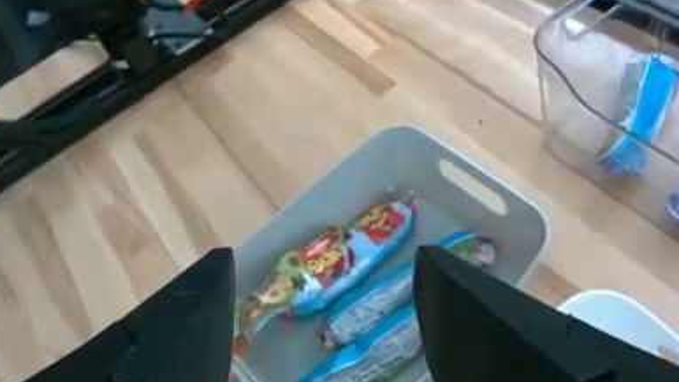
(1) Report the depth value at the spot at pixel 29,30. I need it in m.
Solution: 1.987
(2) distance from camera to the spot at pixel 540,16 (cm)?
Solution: 56.3
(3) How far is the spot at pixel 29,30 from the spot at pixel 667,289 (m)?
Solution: 2.188
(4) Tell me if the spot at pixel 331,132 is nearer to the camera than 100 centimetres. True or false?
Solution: True.
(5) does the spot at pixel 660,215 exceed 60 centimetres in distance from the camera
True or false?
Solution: False.
